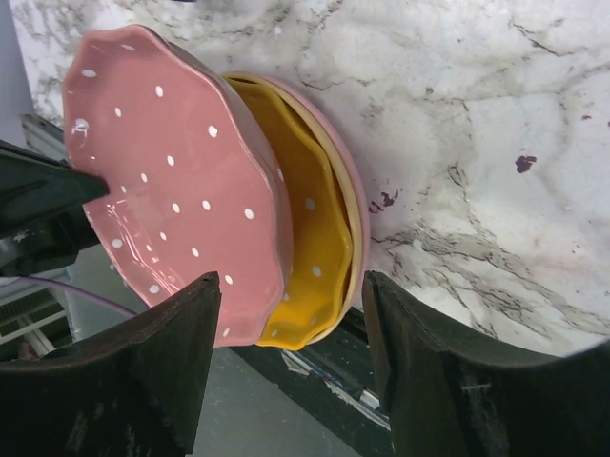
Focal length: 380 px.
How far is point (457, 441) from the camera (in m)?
0.066
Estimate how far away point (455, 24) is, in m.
0.179
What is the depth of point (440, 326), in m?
0.088
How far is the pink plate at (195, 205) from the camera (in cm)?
20.2
